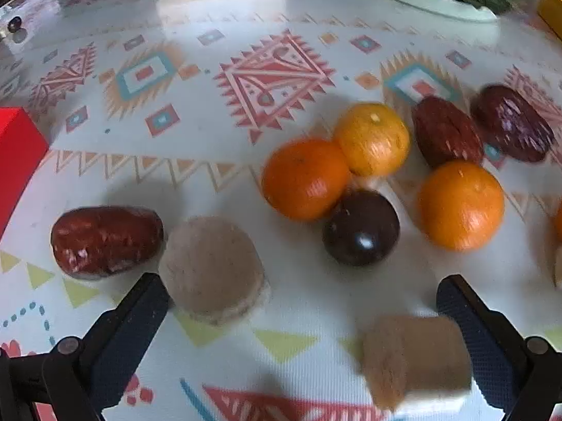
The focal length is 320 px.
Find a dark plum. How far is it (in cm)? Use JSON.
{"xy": [360, 227], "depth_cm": 10.4}
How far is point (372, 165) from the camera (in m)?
0.123
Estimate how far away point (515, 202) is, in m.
0.134
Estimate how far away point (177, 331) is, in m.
0.103
